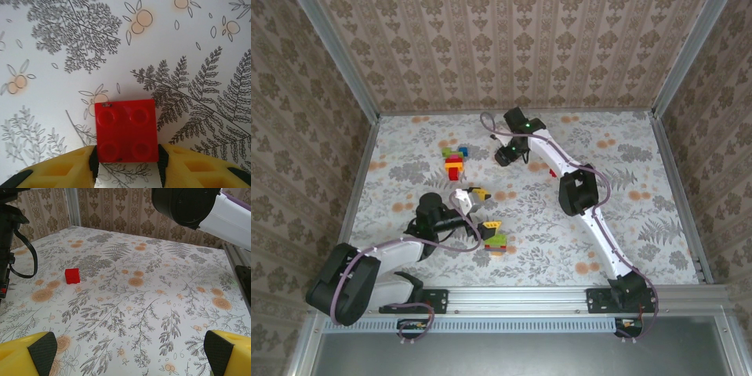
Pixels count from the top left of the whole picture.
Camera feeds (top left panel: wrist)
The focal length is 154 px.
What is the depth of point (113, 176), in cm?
9.8
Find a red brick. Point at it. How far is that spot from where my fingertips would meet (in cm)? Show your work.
Where the fingertips would meet: pixel (128, 152), depth ≈ 9.3 cm
Red brick: pixel (126, 130), depth ≈ 7.8 cm
Forward = object depth - fingertip depth = 7.8 - 9.3 = -1.5 cm
Right of the fingertips ≈ -0.1 cm
Down from the fingertips ≈ -1.7 cm
Straight-line distance = sqrt(forward^2 + right^2 + down^2) = sqrt((-1.5)^2 + (-0.1)^2 + (-1.7)^2) = 2.3 cm
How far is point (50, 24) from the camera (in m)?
0.107
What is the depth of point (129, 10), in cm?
9.9
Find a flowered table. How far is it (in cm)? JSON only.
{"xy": [47, 98], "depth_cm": 10.6}
